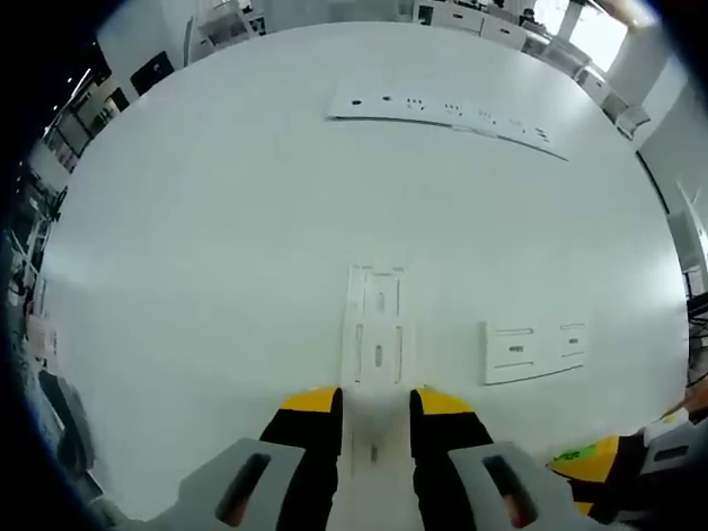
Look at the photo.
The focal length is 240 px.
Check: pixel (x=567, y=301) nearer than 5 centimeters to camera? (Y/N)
N
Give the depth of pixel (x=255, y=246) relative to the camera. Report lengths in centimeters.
About 15.0 centimeters
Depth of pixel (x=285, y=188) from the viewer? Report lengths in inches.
About 6.5 inches
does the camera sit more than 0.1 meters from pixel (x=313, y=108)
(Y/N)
Y
